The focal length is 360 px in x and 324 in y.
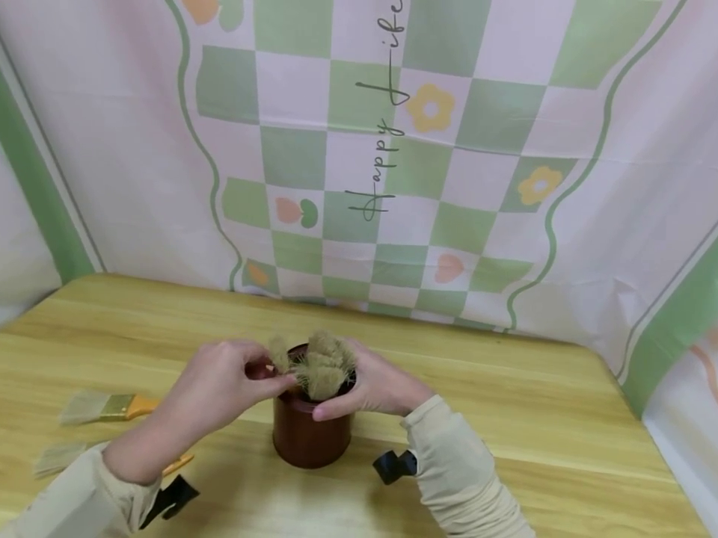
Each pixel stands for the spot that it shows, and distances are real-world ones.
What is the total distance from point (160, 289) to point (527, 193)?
2.175ft

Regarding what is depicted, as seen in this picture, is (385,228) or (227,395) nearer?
(227,395)

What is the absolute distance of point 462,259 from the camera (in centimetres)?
57.3

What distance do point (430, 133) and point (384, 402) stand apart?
0.361 meters

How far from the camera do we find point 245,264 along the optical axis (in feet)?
2.180

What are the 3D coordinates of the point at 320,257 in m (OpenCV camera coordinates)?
(-0.064, -0.022, 0.596)

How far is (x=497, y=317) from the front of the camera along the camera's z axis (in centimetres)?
64.0

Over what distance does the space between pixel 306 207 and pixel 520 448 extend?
48.2 cm

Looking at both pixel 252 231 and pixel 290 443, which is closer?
pixel 290 443

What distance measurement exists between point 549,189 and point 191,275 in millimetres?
635

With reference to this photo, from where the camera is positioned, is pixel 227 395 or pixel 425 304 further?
pixel 425 304

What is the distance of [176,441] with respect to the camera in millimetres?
266

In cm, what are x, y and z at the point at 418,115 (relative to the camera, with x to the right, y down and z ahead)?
(7.5, -21.4, 44.4)

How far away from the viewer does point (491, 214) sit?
0.507m

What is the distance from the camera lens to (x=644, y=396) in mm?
540

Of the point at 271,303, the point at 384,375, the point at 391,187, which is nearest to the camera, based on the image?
the point at 384,375

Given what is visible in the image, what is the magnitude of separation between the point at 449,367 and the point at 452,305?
0.120m

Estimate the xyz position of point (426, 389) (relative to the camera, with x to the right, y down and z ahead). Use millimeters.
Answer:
(69, 136, 362)

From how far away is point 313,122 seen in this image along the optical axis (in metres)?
0.457

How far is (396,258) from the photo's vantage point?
1.898ft

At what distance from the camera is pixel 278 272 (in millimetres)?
642

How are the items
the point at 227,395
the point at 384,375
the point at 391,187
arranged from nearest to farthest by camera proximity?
the point at 227,395
the point at 384,375
the point at 391,187

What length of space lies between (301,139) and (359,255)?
0.698ft
